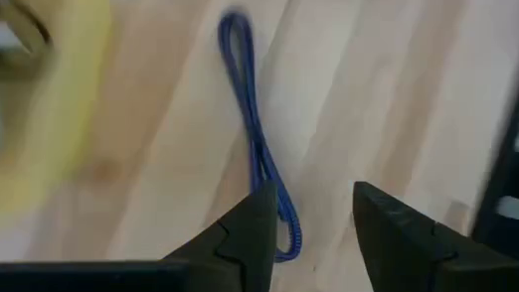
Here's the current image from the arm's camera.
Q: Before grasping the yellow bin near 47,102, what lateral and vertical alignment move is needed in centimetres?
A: 14.5 cm to the left, 1.4 cm up
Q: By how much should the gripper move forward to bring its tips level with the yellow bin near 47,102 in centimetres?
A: approximately 7.7 cm
